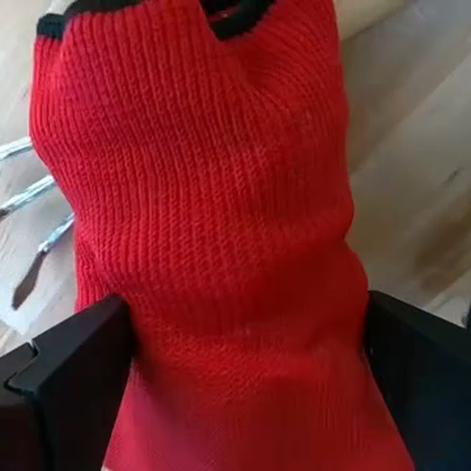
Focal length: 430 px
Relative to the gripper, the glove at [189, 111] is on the left.
